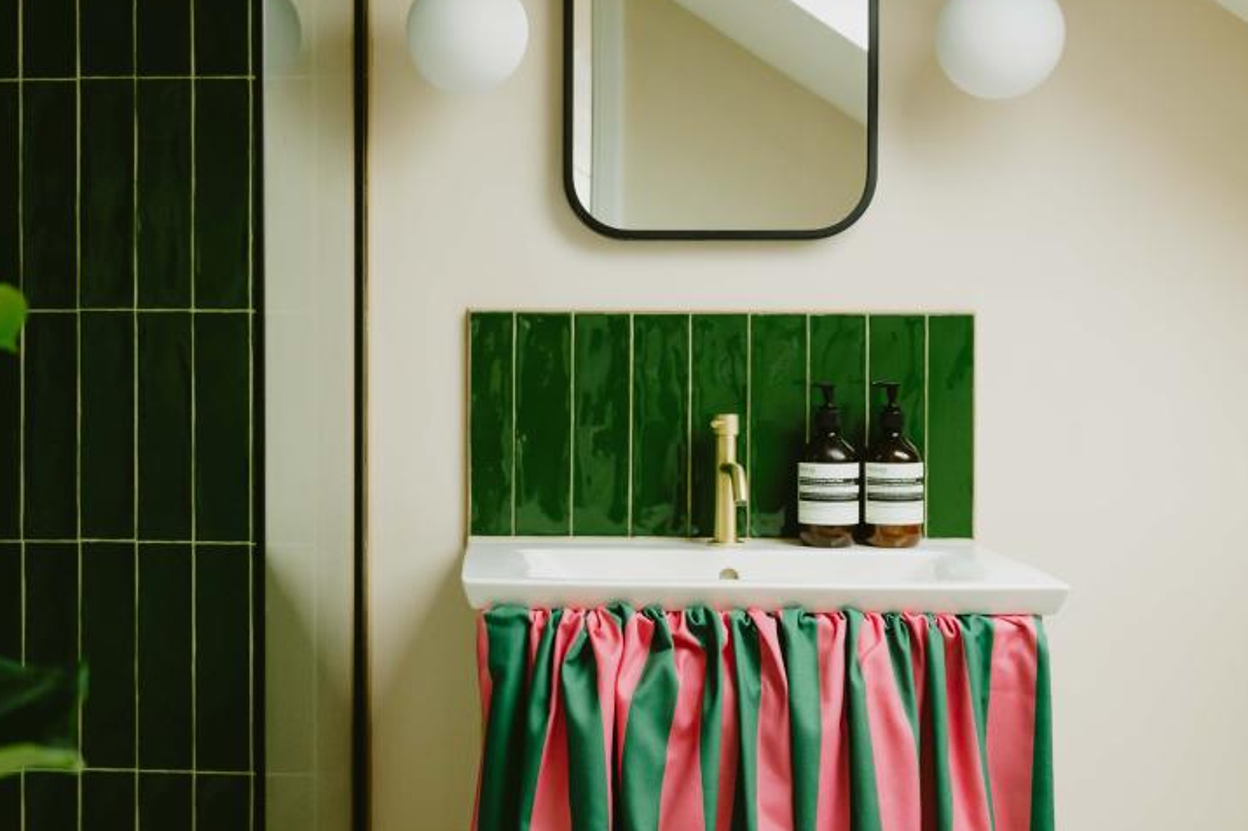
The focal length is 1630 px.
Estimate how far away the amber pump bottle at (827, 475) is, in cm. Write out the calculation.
Endpoints: (828, 385), (827, 546)
Real size: about 22.7 cm
Size in pixels = sqrt((828 - 827)^2 + (546 - 385)^2) = 161 px
Distance from the camera = focal length * real size / size in pixels = 1630 * 22.7 / 161 = 229.8 cm
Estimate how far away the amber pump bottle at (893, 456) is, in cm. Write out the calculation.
Endpoints: (894, 385), (893, 547)
Real size: about 22.8 cm
Size in pixels = sqrt((894 - 893)^2 + (547 - 385)^2) = 162 px
Distance from the camera = focal length * real size / size in pixels = 1630 * 22.8 / 162 = 229.4 cm
